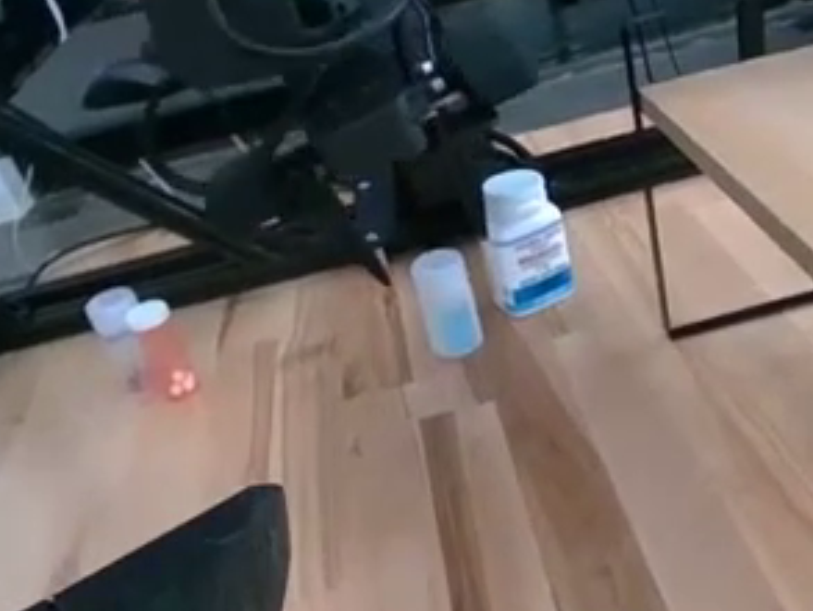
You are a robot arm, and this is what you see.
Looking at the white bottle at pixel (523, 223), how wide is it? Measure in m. 0.049m
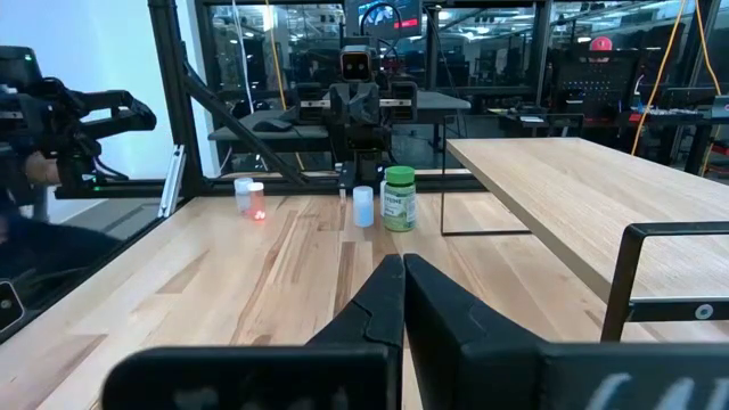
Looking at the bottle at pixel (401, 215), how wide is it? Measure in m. 0.045m
